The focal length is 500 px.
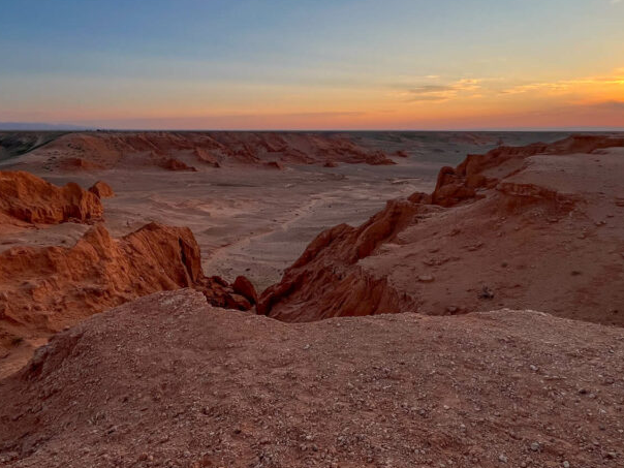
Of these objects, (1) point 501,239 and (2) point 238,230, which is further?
(2) point 238,230

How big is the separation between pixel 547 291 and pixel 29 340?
1130cm

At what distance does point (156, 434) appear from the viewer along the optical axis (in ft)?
14.9

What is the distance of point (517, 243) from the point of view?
1248 cm

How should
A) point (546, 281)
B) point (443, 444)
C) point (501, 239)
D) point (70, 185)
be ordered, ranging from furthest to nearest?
point (70, 185)
point (501, 239)
point (546, 281)
point (443, 444)

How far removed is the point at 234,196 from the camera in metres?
42.8

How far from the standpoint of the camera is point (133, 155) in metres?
63.2

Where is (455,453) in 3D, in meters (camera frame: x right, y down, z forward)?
(1.10, 1.69, 4.07)

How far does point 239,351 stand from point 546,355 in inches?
135

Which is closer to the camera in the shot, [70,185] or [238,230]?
[70,185]

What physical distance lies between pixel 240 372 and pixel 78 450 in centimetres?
171

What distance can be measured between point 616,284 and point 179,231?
13.8m

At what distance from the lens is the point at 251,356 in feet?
19.3

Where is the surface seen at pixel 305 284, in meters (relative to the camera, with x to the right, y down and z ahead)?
(-0.27, 1.69, 17.02)

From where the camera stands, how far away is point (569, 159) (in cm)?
1617

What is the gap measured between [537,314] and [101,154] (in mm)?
63862

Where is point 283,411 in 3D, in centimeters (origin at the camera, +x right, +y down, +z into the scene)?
(-28, 162, 468)

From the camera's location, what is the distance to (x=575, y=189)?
1359cm

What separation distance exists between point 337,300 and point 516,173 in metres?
7.23

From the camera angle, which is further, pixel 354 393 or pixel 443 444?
pixel 354 393

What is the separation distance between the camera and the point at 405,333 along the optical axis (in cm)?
643

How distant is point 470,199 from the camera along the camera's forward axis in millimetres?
19751

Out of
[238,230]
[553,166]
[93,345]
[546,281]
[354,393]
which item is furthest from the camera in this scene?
[238,230]
